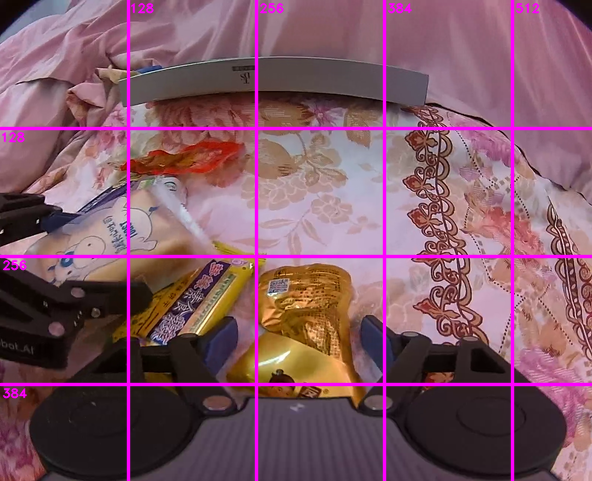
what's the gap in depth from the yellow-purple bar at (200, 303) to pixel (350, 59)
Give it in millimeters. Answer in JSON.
{"value_mm": 259}

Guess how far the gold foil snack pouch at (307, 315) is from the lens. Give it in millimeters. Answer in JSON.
{"value_mm": 132}

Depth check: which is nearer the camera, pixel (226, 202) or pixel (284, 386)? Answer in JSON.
{"value": "pixel (284, 386)"}

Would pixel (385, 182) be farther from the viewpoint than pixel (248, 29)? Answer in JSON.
{"value": false}

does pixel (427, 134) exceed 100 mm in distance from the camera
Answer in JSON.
{"value": true}

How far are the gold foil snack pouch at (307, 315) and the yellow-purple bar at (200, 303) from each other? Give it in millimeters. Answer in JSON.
{"value_mm": 62}

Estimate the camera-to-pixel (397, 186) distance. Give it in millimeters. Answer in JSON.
{"value_mm": 251}

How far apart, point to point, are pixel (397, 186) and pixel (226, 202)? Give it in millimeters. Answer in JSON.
{"value_mm": 163}

